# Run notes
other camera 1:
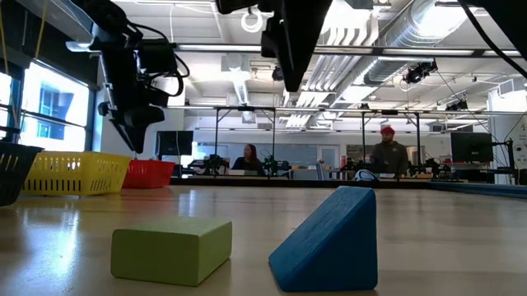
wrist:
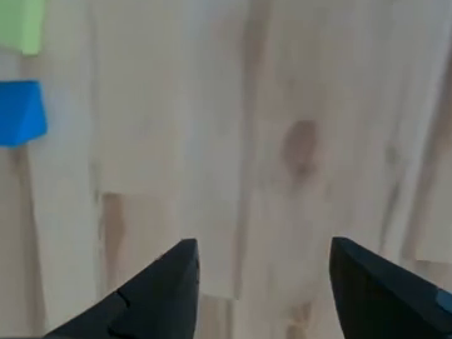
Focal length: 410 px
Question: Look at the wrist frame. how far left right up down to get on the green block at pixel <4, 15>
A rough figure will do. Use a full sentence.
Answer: The move is 130 millimetres to the left and 65 millimetres up.

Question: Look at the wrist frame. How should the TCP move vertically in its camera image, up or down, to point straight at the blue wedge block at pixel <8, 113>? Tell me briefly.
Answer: Up, in its own frame.

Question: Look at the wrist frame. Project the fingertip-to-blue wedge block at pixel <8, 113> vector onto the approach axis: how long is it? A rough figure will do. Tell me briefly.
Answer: 118 millimetres or so.

